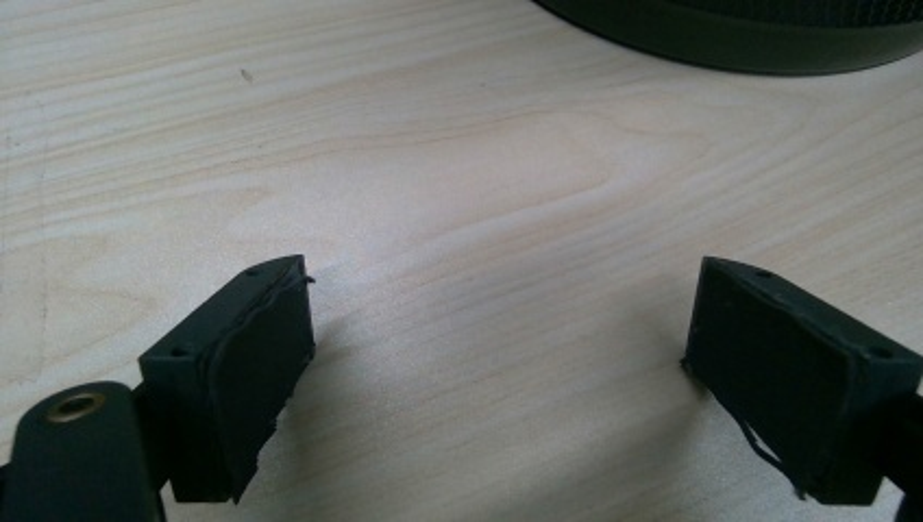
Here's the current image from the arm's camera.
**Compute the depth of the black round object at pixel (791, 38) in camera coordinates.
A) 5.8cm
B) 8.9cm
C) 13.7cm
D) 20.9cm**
C) 13.7cm

